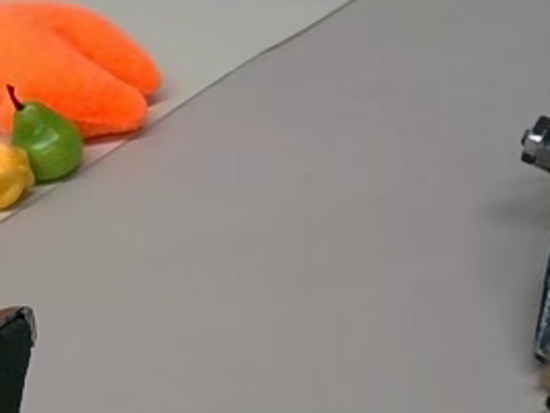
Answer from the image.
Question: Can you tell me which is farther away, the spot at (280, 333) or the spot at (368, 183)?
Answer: The spot at (368, 183)

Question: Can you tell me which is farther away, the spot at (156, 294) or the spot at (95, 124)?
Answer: The spot at (95, 124)

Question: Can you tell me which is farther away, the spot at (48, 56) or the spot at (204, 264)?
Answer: The spot at (48, 56)

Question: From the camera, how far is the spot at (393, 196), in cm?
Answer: 32.5 centimeters

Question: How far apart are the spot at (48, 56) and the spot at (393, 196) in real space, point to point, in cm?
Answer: 16.5 centimeters

